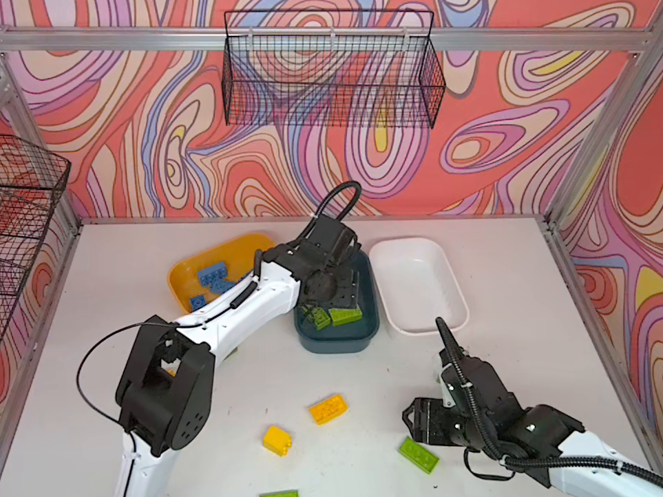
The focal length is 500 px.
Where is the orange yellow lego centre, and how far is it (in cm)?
(323, 412), 91.6 cm
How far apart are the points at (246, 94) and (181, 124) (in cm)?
15.9
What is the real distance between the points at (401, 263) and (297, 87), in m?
0.442
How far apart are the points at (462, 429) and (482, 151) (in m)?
0.704
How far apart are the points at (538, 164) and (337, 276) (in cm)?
64.3
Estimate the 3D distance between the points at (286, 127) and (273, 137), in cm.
3.8
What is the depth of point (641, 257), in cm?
97.5
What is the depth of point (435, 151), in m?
1.156
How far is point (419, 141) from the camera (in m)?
1.137
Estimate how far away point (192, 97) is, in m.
1.041
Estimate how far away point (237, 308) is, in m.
0.595
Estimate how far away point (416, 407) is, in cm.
76.4
